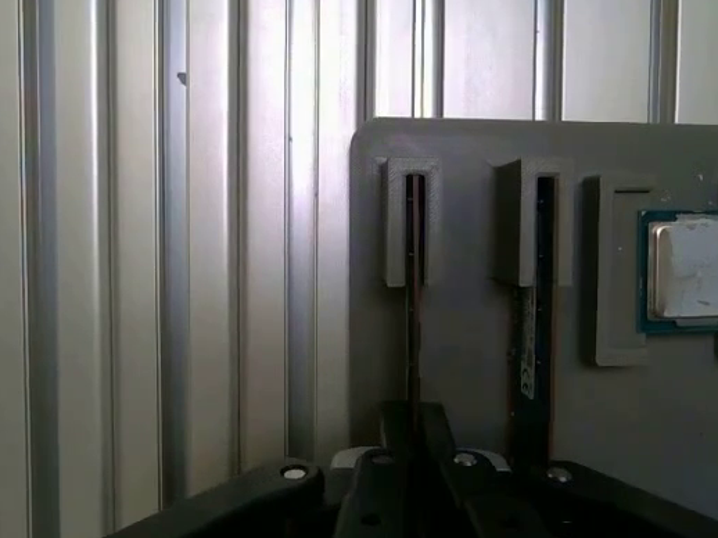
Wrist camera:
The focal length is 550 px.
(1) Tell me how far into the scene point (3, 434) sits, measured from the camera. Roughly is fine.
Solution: The camera sees point (3, 434) at a depth of 7 inches.
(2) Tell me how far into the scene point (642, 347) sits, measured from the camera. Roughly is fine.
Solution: The camera sees point (642, 347) at a depth of 6 inches.
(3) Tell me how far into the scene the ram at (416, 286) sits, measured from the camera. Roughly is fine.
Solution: The camera sees the ram at (416, 286) at a depth of 6 inches.
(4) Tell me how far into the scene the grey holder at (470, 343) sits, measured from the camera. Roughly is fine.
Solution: The camera sees the grey holder at (470, 343) at a depth of 7 inches.
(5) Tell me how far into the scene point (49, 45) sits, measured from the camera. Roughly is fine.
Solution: The camera sees point (49, 45) at a depth of 6 inches.
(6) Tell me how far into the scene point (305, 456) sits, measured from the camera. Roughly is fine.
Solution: The camera sees point (305, 456) at a depth of 7 inches.
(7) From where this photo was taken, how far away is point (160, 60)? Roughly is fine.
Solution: Looking through the camera, point (160, 60) is about 7 inches away.
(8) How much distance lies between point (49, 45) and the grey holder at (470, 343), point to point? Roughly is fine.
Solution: Straight-line distance, point (49, 45) to the grey holder at (470, 343): 6 inches.
